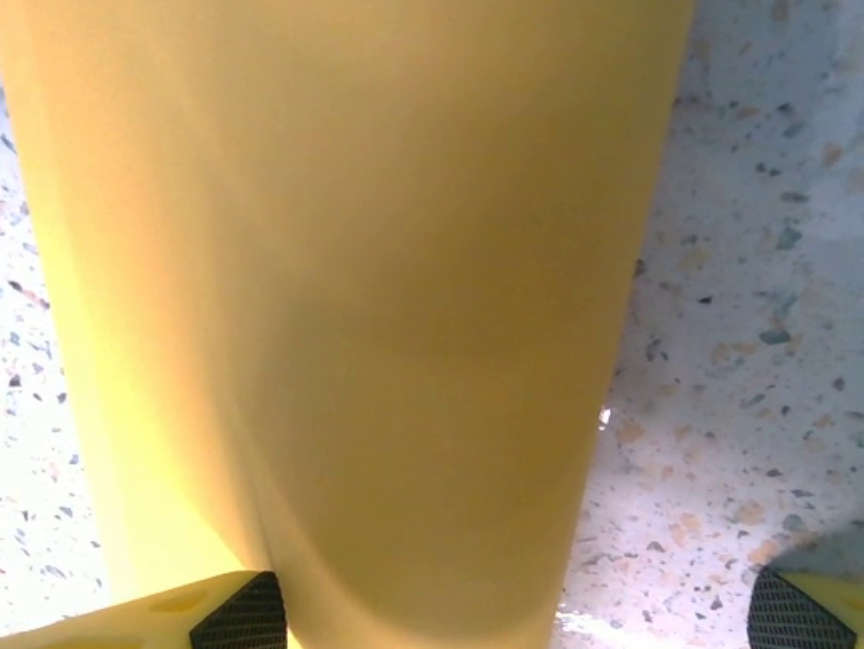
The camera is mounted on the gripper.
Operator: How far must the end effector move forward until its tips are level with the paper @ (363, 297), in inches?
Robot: Approx. 0.3 inches.
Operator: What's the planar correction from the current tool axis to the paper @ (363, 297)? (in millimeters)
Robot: Move 20 millimeters left and 45 millimeters up.
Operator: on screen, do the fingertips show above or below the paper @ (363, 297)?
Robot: In the picture, the fingertips are below the paper @ (363, 297).
